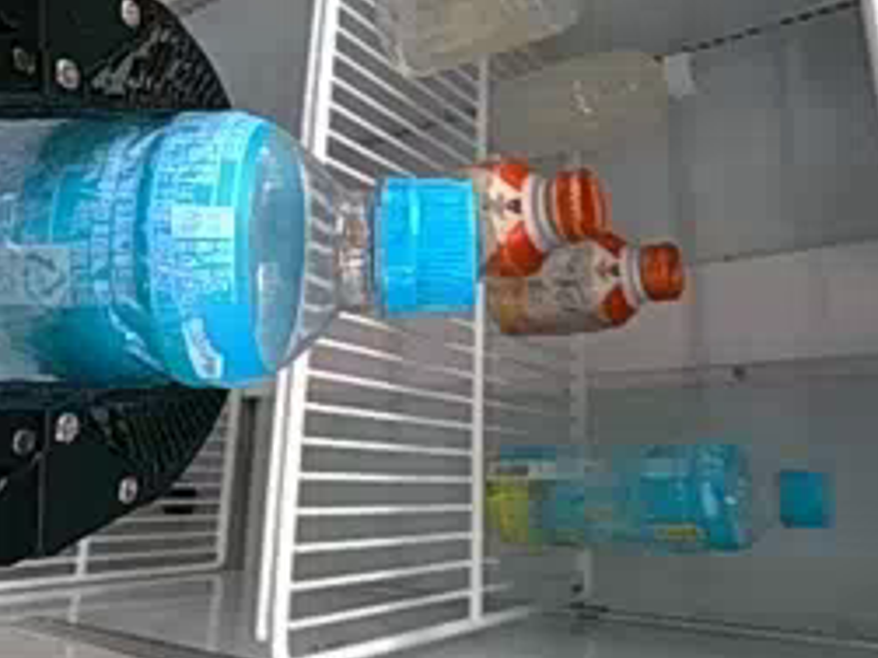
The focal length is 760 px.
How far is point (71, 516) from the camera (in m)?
0.13
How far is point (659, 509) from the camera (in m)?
0.43
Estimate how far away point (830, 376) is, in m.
0.56
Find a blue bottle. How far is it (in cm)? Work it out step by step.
Position in the image: (96, 253)
Edge pixels: (157, 124), (157, 383)
Span in pixels = 383 - 124 = 259 px
Real span ≈ 5.5 cm
Distance = focal length · real span / span in pixels = 760 · 5.5 / 259 = 16.1 cm
